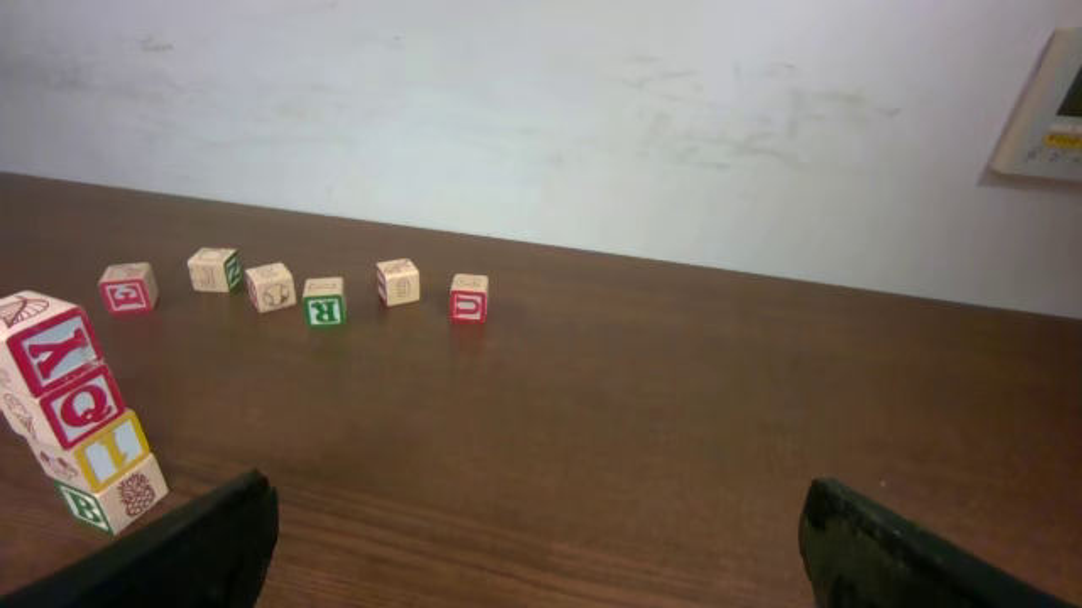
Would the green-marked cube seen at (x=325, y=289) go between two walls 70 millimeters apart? yep
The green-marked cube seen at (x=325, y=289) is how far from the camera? approx. 44 centimeters
